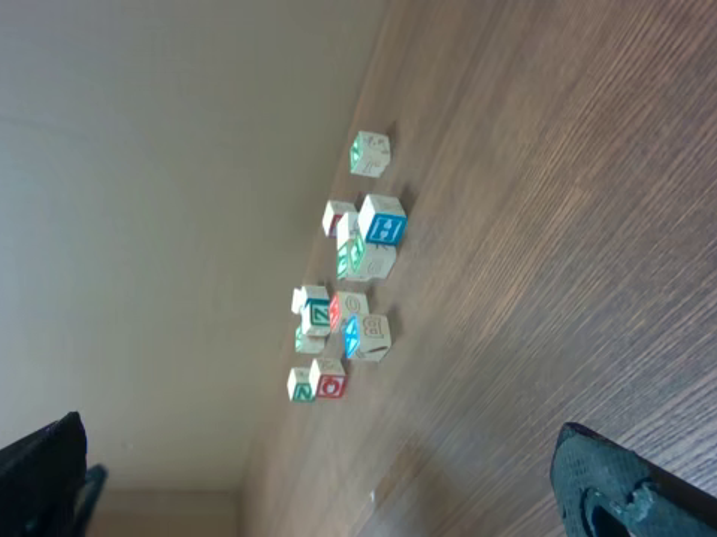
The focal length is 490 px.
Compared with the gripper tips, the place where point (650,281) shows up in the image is higher.
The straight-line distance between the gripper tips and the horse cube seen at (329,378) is 40.8 cm.
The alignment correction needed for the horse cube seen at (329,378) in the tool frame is 0.8 cm to the right and 23.7 cm down.
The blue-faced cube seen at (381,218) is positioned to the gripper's right.
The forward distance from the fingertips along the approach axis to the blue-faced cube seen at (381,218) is 30.8 cm.
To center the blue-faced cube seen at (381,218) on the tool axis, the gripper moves 4.9 cm to the right and 5.8 cm down.
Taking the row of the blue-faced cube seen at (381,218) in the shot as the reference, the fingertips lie below it.
